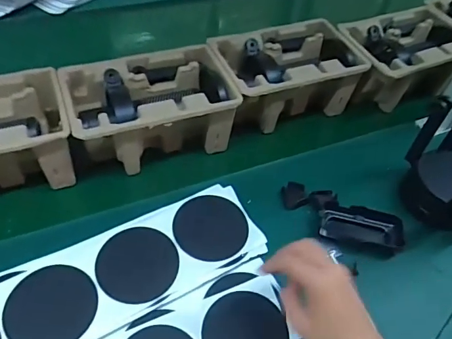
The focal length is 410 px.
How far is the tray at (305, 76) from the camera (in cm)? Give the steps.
Edges: (207, 39), (370, 66)
Real span ≈ 27.3 cm
Span in the image = √((370 − 207)² + (66 − 39)²) = 165 px
Depth = focal length × real span ÷ span in the image = 410 × 27.3 ÷ 165 = 67.8 cm
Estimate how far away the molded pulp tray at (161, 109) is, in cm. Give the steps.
Edges: (69, 124), (242, 95)
Real span ≈ 25.7 cm
Span in the image = √((242 − 69)² + (124 − 95)²) = 175 px
Depth = focal length × real span ÷ span in the image = 410 × 25.7 ÷ 175 = 60.2 cm
